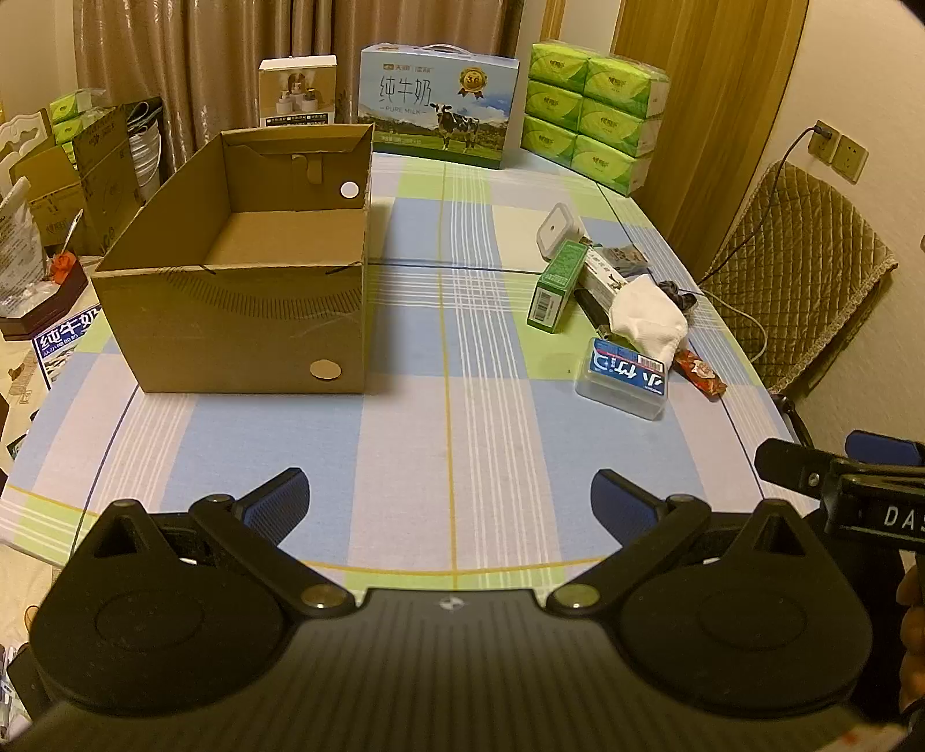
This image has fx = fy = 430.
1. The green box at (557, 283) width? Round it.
4 cm
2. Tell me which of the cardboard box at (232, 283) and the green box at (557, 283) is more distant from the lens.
the green box
